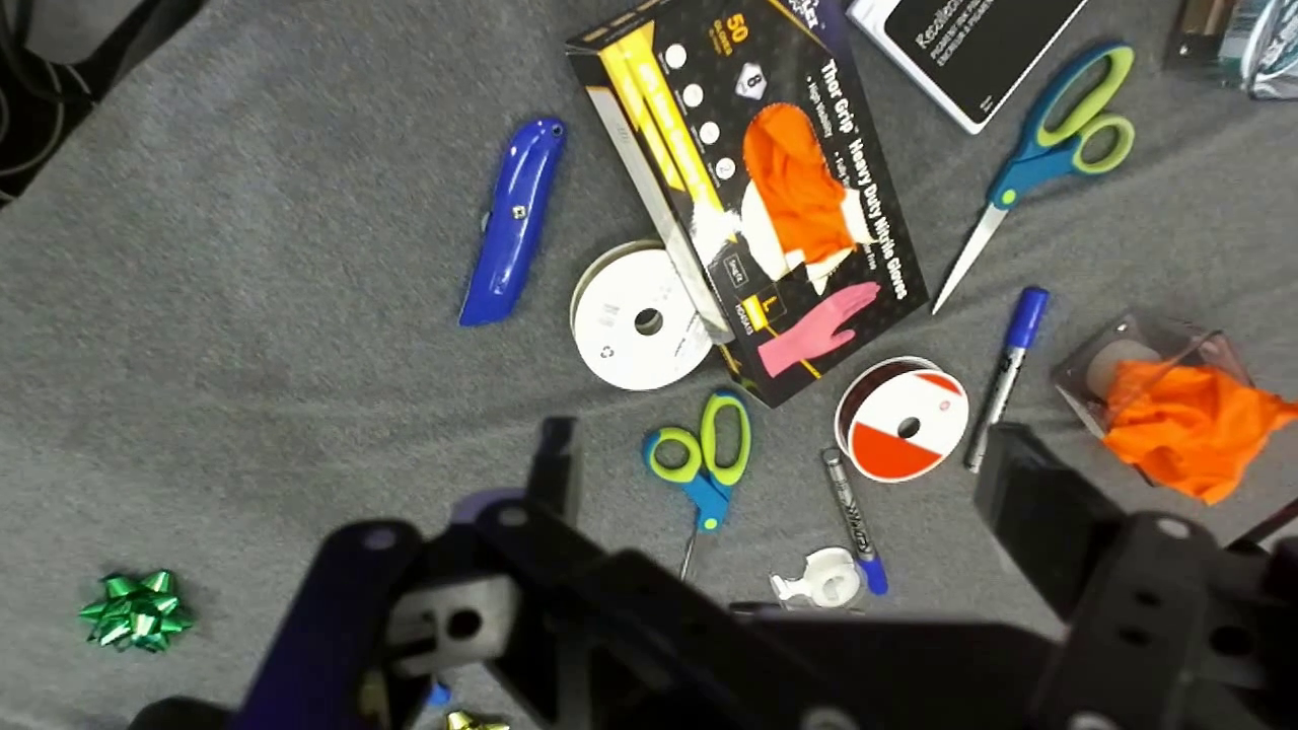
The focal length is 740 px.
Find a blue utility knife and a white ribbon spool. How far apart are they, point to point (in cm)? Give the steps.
Blue utility knife: pixel (513, 224), depth ≈ 45.6 cm
White ribbon spool: pixel (618, 315), depth ≈ 48.9 cm
Gap in the image plane ≈ 8.2 cm
Depth gap = 48.9 - 45.6 = 3.3 cm
Total distance = √(gap in the image plane² + depth gap²) = √(8.2² + 3.3²) = 8.8 cm
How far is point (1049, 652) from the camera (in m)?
0.087
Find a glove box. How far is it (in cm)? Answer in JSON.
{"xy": [762, 194], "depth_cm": 41.9}
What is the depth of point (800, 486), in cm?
61.5
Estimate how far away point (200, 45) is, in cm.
39.0
